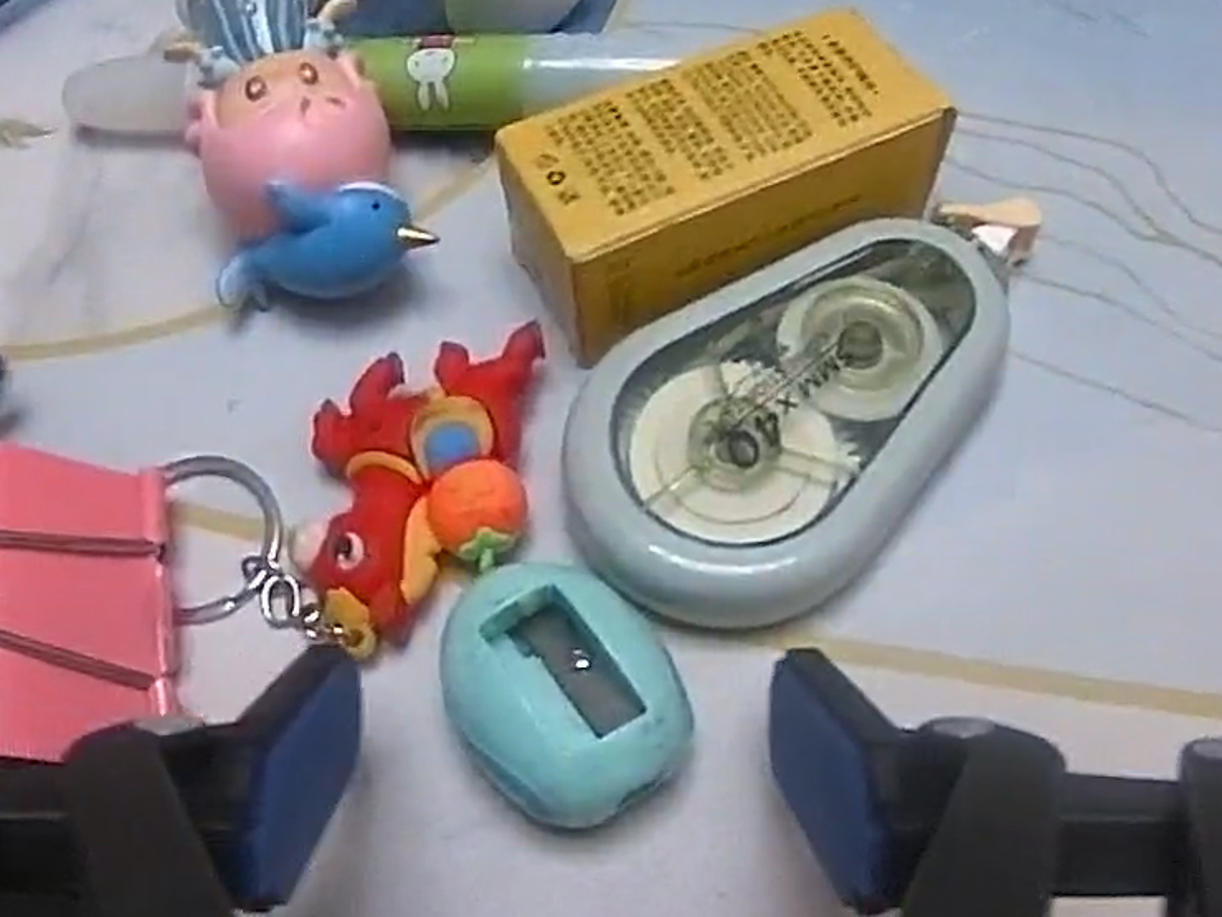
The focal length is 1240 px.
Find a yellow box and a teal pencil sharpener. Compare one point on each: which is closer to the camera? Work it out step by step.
Yellow box: pixel (720, 154), depth ≈ 19.5 cm
Teal pencil sharpener: pixel (565, 698), depth ≈ 16.7 cm
Compare the depths: 16.7 < 19.5
Closer to the camera: teal pencil sharpener
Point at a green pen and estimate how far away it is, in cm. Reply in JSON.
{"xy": [469, 73], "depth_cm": 22.7}
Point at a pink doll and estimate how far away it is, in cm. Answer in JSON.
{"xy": [286, 134], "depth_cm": 20.3}
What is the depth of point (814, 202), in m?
0.20
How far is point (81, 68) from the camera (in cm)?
26.5
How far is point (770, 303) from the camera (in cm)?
20.0
